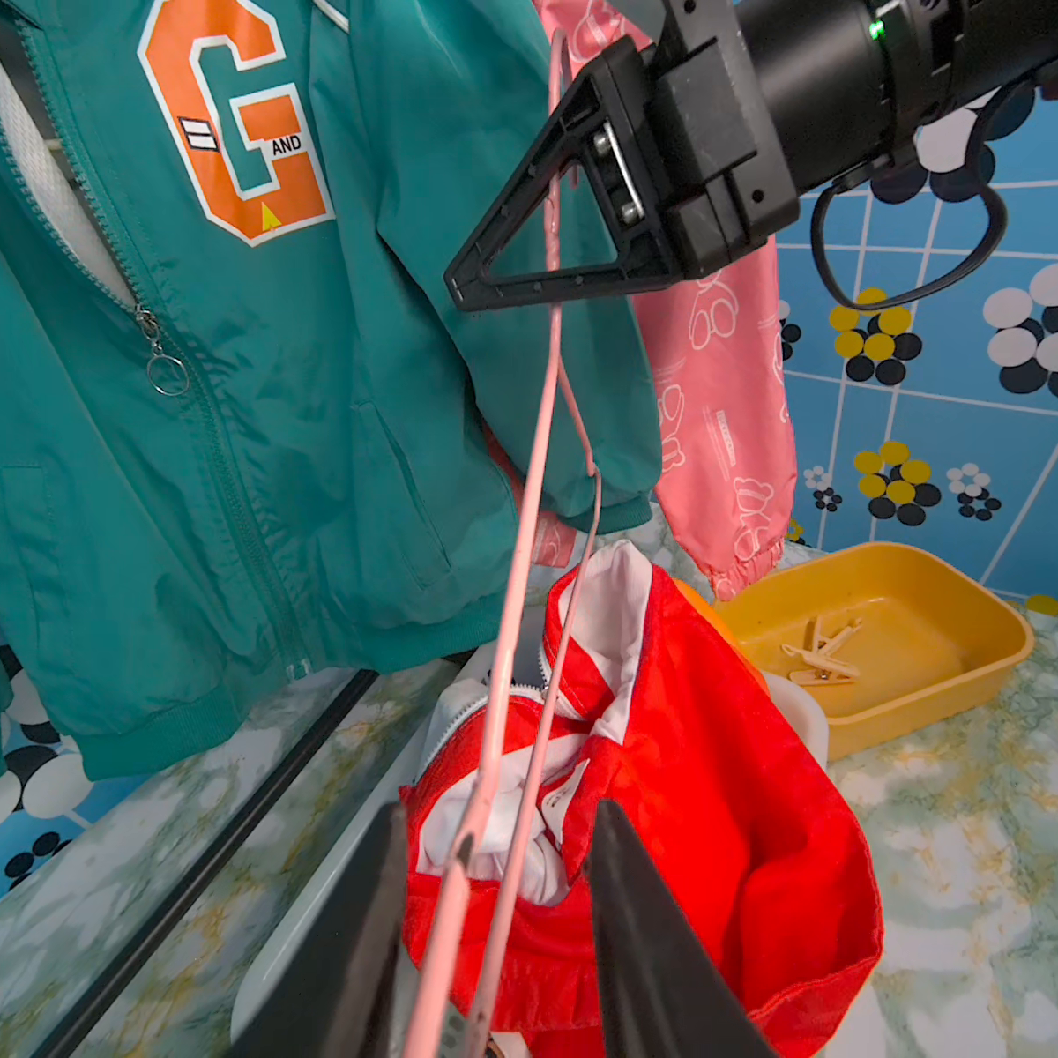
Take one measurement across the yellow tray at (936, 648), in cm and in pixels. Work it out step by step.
Physical size ≈ 18.3 cm
Edge pixels: (846, 550), (917, 729)
Size in the image = √((917 − 846)² + (729 − 550)²) = 193 px
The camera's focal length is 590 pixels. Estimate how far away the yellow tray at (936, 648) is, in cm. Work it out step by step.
Distance = focal length × physical size / size in the image = 590 × 18.3 / 193 = 55.9 cm
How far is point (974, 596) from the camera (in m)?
0.547
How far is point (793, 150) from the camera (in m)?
0.172
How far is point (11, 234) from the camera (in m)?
0.277
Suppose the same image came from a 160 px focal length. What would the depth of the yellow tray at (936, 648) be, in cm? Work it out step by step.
Distance = focal length × physical size / size in the image = 160 × 18.3 / 193 = 15.2 cm
